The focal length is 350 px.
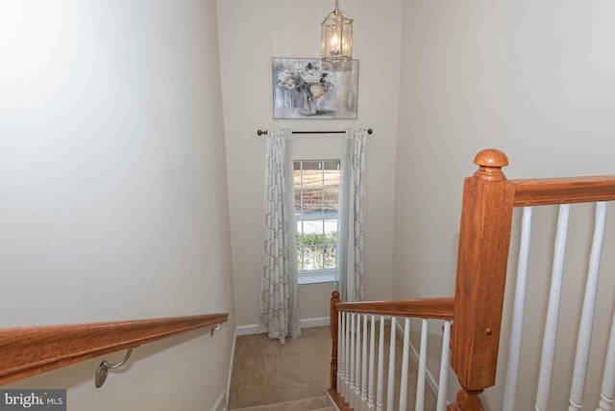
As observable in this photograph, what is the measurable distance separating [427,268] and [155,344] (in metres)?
2.69

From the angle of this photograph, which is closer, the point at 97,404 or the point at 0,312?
the point at 0,312

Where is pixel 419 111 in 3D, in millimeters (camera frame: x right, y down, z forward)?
(1120, -943, 3521)

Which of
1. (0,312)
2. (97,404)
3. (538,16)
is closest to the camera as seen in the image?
(0,312)

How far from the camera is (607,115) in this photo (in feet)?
5.09

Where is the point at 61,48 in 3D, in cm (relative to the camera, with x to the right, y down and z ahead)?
(-61, -39, 87)

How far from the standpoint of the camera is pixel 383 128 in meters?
4.06

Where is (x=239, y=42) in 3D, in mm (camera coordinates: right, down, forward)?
(-697, -1671, 3621)

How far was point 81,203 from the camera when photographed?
948 mm

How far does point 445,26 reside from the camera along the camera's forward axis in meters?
2.97

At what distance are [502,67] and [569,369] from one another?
177 centimetres

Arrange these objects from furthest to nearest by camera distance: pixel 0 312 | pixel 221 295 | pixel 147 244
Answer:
pixel 221 295 → pixel 147 244 → pixel 0 312

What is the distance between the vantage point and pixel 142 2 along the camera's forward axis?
4.62 ft

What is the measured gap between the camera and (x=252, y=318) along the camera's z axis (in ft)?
14.2

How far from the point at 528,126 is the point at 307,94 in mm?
2340

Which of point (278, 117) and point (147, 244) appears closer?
point (147, 244)

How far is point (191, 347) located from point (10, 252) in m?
1.48

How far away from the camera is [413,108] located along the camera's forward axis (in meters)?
3.64

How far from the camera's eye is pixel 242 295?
13.9ft

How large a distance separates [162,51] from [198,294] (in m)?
1.41

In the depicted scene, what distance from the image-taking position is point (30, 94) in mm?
769

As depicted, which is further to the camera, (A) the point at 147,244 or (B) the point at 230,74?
(B) the point at 230,74

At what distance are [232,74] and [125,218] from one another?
2.85 meters
